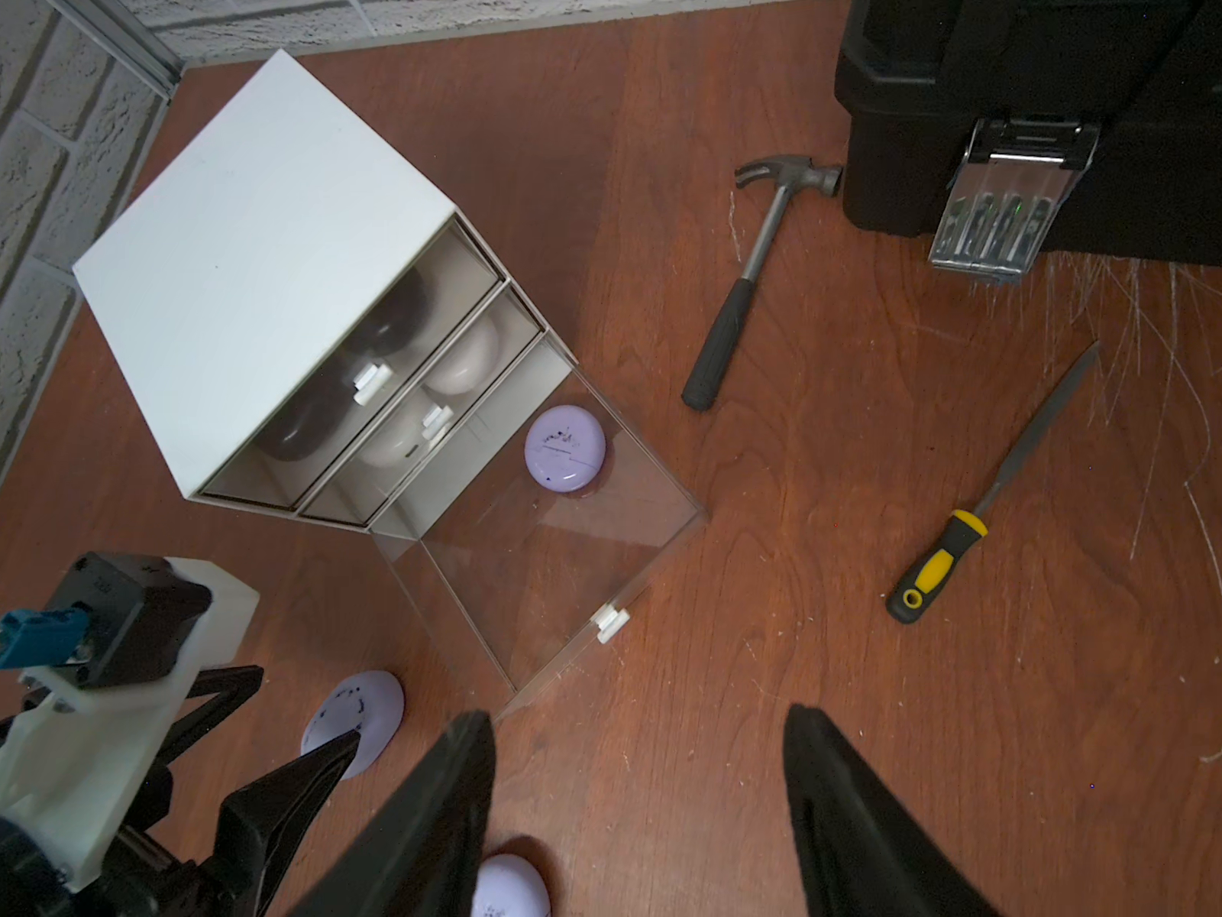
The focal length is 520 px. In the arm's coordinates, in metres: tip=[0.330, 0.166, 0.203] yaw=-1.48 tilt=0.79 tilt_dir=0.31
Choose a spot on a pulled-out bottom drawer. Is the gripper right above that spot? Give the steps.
Pulled-out bottom drawer: at (552, 571)
Spot straight below the gripper: (723, 666)
Offset right in the image: about -0.100 m
Offset up in the image: about 0.048 m
Image right, in the arm's axes = (cos(yaw), sin(yaw)) = (cos(-1.48), sin(-1.48)) = (0.091, -0.996)
Image up, in the arm's axes = (-sin(yaw), cos(yaw)) = (0.996, 0.091)
Move = offset right * image right + offset up * image up = -0.100 * (0.091, -0.996) + 0.048 * (0.996, 0.091) = (0.039, 0.104) m
Target = tip + move = (0.330, 0.166) + (0.039, 0.104) = (0.369, 0.270) m
Length of the move = sqrt(0.039^2 + 0.104^2) = 0.111 m
Lined up (within 0.02 m)? 0.111 >= 0.02, so no
